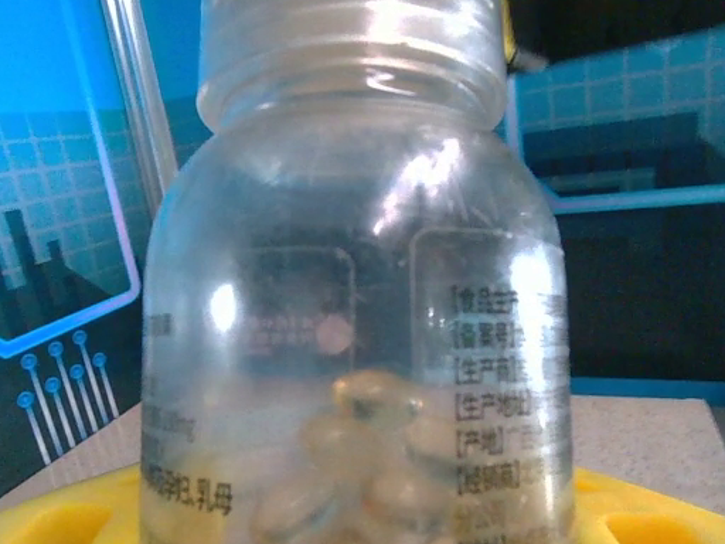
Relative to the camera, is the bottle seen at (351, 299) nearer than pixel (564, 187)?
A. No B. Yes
B. Yes
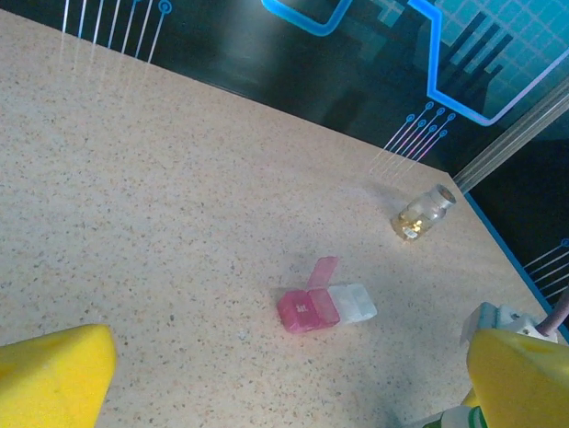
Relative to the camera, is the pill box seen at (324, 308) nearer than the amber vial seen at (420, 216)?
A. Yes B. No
A. Yes
